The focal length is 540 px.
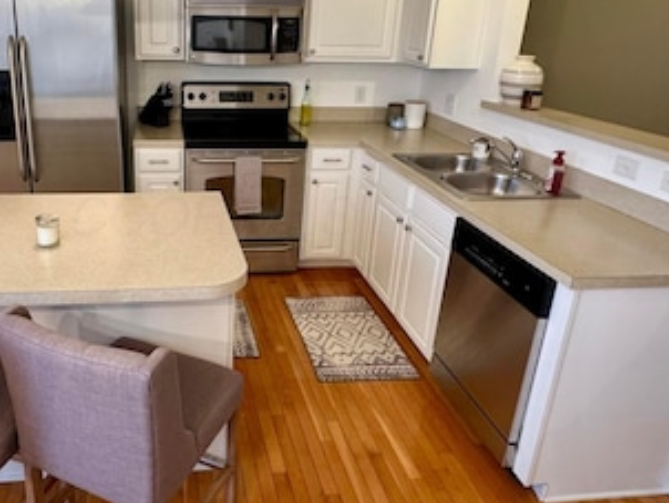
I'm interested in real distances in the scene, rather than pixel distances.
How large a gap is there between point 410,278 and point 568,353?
1.04 metres

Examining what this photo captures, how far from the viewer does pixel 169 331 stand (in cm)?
171

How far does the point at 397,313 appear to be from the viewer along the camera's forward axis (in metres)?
3.18

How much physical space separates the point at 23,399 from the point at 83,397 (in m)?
0.21

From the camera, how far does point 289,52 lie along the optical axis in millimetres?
3453

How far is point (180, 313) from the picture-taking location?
5.53 ft

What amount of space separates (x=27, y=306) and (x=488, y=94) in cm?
285

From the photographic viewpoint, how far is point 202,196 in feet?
7.19

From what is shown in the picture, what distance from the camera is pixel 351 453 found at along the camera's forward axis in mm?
2328

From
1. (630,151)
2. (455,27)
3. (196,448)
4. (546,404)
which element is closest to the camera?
(196,448)

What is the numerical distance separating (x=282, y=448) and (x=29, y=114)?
225 centimetres

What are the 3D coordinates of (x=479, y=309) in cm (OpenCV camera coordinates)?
(53, 22, 238)

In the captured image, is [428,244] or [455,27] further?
[455,27]

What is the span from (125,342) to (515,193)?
197 cm

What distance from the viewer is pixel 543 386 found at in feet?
6.86

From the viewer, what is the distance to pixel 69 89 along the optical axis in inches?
111

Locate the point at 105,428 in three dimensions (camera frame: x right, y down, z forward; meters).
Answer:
(-0.52, 0.40, 1.17)

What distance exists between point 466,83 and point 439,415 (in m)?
2.07

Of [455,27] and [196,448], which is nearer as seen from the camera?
[196,448]

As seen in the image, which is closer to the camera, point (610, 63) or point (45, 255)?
point (45, 255)

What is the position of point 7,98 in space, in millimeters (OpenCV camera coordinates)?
(-1869, -875, 2720)

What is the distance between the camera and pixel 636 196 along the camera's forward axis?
2.49m

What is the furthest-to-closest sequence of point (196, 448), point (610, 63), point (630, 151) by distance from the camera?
1. point (610, 63)
2. point (630, 151)
3. point (196, 448)
